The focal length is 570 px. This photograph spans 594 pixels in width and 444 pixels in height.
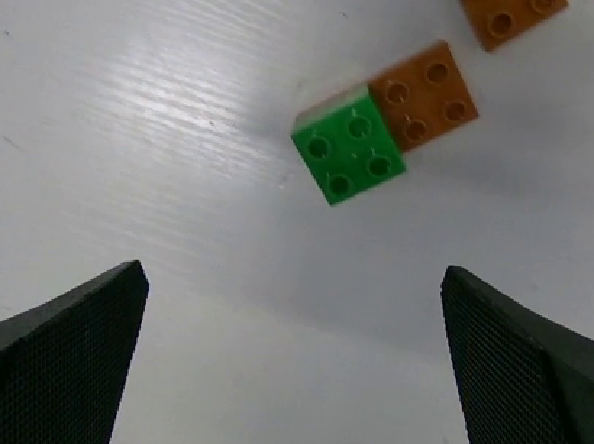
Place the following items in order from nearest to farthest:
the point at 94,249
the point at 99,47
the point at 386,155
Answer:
the point at 386,155 < the point at 99,47 < the point at 94,249

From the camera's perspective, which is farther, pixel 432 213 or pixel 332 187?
pixel 432 213

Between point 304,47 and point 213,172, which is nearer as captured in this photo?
point 304,47

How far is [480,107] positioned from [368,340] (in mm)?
119

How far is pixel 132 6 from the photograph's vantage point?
21.4 cm

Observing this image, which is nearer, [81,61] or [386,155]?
[386,155]

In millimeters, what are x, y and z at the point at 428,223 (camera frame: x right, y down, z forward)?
(56, 1, 240)

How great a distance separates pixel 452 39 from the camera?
0.207 metres

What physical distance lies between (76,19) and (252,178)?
3.62 inches

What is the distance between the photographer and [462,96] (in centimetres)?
20.8

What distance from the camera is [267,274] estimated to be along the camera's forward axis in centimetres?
25.8

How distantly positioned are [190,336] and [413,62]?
16.4 cm

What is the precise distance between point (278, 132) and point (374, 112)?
0.049 metres

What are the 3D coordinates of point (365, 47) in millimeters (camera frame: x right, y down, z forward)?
(26, -66, 212)

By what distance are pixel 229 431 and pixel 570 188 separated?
206 millimetres

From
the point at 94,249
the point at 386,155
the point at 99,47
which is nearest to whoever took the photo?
the point at 386,155

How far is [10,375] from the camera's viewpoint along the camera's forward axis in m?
0.091

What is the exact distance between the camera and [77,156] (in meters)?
0.242

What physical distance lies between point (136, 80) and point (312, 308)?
4.95 inches

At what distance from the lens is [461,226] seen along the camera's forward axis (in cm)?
23.9

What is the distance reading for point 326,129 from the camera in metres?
0.198

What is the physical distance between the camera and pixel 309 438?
0.980 feet

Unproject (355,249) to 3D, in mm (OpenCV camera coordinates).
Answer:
(26, 12, 248)
